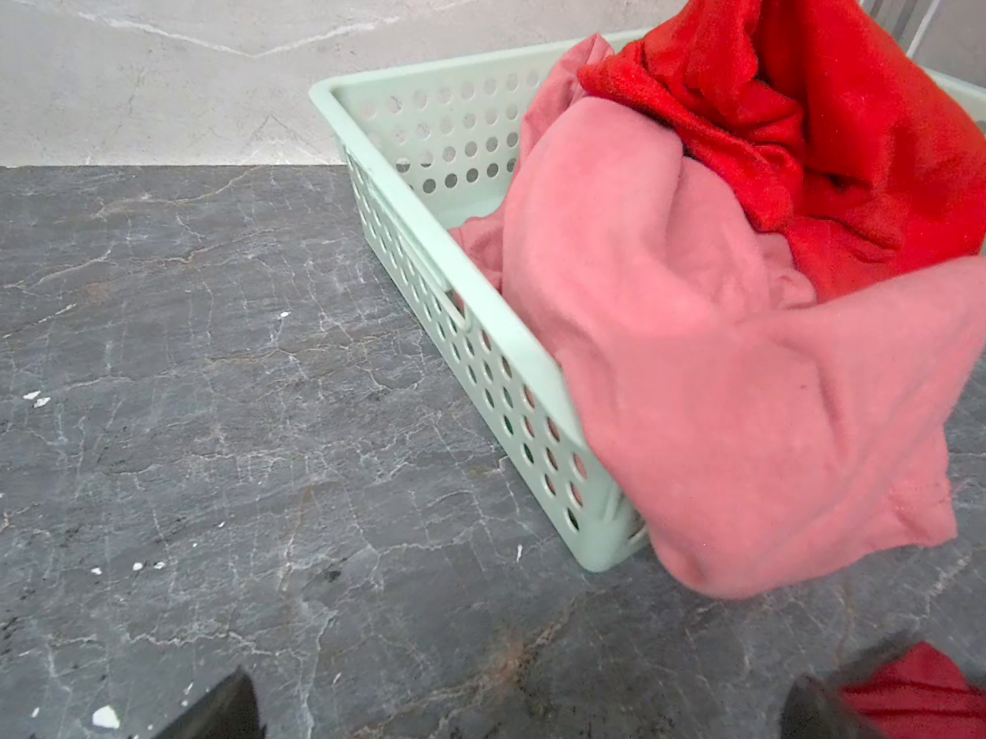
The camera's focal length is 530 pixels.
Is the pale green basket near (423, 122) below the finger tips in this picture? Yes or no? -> No.
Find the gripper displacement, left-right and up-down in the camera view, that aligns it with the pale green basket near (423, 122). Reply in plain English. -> Roughly 5.5 cm to the left and 8.1 cm up.
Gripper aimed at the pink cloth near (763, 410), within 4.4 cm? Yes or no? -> No
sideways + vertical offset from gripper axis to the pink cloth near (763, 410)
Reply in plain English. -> To center the pink cloth near (763, 410) on the tool axis, the gripper moves 5.8 cm to the right and 2.8 cm up.
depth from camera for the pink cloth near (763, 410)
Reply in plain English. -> It's 12.6 cm away.
